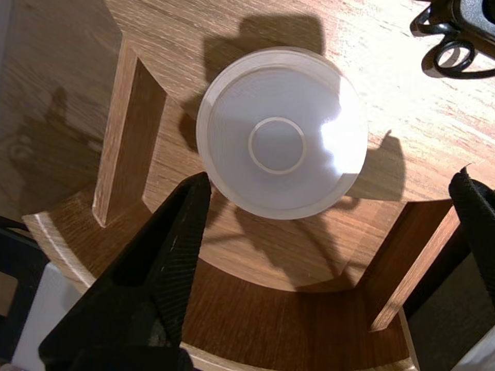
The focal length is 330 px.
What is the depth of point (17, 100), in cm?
94.2
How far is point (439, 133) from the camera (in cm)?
19.5
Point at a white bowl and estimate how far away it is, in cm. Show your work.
Position in the image: (282, 132)
Edge pixels: (254, 52), (308, 215)
Size in pixels = √((308 − 254)² + (215 − 52)²) = 172 px
True size ≈ 7.5 cm
Distance = focal length × true size ÷ size in pixels = 330 × 7.5 ÷ 172 = 14.4 cm
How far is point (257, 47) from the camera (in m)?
0.19
